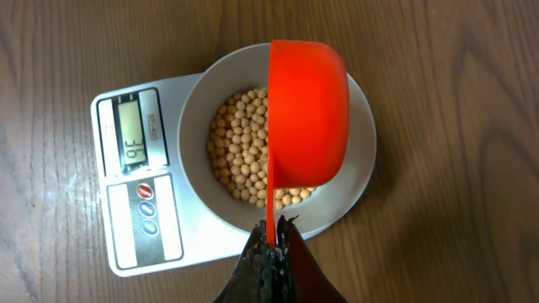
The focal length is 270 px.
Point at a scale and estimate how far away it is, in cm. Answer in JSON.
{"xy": [165, 232], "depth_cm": 21.4}
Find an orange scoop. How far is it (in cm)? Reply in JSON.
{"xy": [307, 85], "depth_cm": 9.5}
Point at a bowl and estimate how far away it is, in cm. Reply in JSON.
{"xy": [237, 74], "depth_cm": 17.9}
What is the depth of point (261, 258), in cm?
7.5
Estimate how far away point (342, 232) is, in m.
0.238
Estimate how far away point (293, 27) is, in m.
0.257
